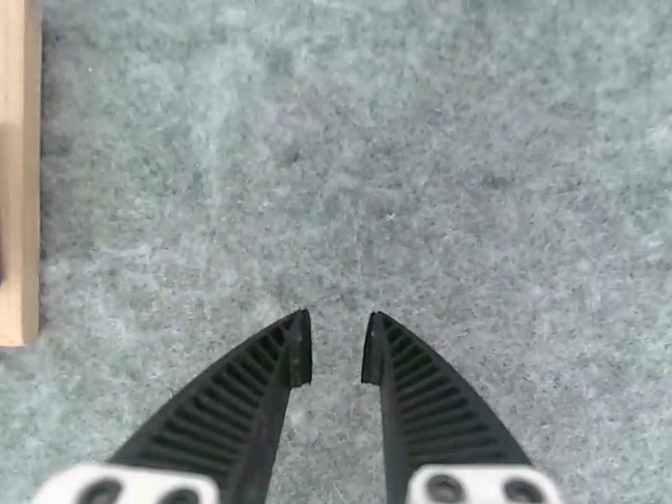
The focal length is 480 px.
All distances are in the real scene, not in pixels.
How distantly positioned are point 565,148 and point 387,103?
5.7 centimetres

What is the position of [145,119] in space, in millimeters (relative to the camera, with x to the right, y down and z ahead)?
(-57, -39, 147)

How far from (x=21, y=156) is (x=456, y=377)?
135 mm

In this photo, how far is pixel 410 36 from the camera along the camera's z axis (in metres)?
0.144

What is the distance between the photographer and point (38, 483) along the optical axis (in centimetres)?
15.6

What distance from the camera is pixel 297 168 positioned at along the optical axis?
0.149 m

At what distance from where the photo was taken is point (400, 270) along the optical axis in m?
0.153

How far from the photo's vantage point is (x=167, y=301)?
15.2 cm

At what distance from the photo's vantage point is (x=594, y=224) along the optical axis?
15.3 cm

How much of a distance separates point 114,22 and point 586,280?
16.7cm

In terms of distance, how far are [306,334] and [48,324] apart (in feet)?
0.291

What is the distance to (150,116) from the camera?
14.7 cm

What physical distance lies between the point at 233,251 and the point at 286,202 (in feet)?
0.075

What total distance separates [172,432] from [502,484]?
0.057 meters

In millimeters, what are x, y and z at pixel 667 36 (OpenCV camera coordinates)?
(104, -65, 147)

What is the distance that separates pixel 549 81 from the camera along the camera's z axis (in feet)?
0.482

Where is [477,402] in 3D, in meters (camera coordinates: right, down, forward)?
(0.029, 0.031, 0.095)

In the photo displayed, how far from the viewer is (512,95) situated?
14.7 centimetres
